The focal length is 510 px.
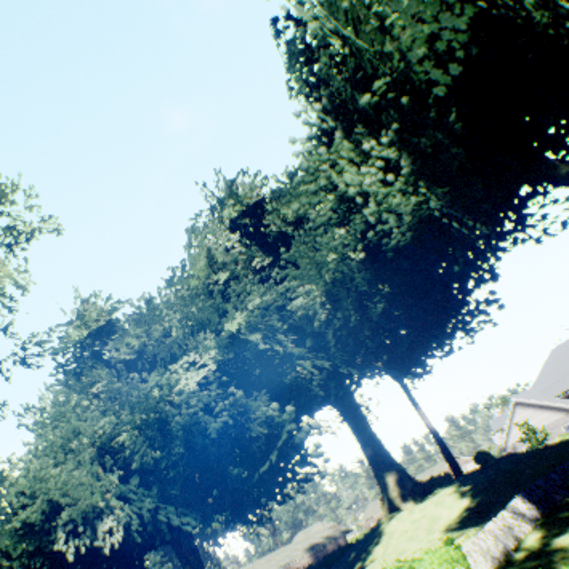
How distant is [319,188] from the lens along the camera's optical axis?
22.7m

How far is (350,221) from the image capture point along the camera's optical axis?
859 inches

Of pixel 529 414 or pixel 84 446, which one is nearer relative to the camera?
pixel 84 446

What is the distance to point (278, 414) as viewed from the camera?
29028 mm

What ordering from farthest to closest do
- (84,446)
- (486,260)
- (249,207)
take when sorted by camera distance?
(249,207)
(84,446)
(486,260)

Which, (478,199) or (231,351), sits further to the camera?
(231,351)

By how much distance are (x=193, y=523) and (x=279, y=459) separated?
245 inches

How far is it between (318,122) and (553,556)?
1847 centimetres

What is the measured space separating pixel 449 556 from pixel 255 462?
1292cm

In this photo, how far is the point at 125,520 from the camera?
25929mm

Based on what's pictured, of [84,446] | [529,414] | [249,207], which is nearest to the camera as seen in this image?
[84,446]

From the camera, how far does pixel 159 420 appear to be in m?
24.6

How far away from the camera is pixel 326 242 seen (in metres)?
30.4

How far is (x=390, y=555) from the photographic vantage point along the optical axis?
30680 millimetres

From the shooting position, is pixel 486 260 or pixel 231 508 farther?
pixel 231 508

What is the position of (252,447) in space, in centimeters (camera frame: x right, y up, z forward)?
(-189, -938, 2827)

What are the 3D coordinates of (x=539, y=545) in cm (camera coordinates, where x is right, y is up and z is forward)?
(993, -1045, 2084)

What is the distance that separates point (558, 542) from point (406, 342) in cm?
1946

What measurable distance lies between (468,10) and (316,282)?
21.3 meters

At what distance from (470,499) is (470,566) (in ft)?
48.9

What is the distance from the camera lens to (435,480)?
4073 cm

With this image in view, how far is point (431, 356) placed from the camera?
42407 millimetres

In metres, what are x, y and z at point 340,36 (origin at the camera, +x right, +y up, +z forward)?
(1.09, 5.41, 12.79)
